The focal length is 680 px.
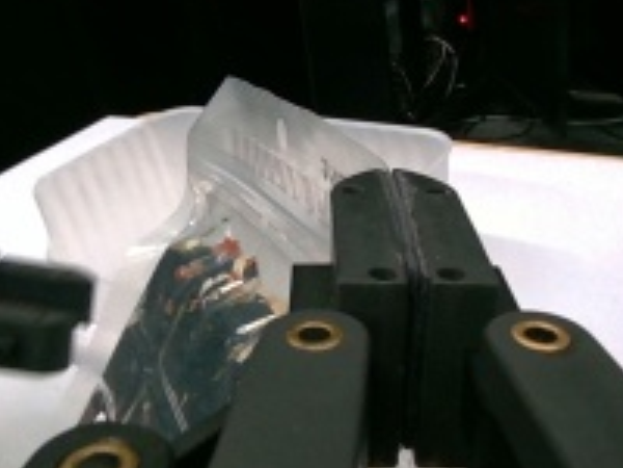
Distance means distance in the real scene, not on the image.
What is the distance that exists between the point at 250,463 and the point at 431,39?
6.931 feet

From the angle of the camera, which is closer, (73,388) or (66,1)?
(73,388)

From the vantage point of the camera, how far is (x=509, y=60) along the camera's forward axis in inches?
78.76

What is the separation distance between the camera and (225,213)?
174 millimetres

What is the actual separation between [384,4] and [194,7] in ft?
1.799

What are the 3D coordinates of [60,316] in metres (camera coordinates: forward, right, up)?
(0.243, -0.089, -0.029)

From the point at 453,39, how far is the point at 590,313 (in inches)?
74.84

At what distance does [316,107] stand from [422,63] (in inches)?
21.83

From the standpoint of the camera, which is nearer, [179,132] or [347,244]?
[347,244]

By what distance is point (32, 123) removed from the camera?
1.407 m

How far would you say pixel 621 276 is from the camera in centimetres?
37.8

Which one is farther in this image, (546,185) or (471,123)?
(471,123)

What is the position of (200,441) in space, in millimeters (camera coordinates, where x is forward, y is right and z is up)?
(65, -10, -20)

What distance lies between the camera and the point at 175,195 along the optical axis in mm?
496

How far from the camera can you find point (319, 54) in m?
1.606

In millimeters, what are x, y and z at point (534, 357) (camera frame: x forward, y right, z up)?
(69, 23, -12)

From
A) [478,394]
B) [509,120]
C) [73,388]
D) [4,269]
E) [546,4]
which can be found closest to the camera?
[478,394]

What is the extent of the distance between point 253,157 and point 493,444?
11.3 centimetres

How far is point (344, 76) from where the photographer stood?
1691 mm

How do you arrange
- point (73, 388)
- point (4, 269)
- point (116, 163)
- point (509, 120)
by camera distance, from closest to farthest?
point (4, 269) < point (73, 388) < point (116, 163) < point (509, 120)

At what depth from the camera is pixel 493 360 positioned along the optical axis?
0.230 ft

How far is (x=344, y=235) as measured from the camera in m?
0.093

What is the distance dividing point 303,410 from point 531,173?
0.467 metres
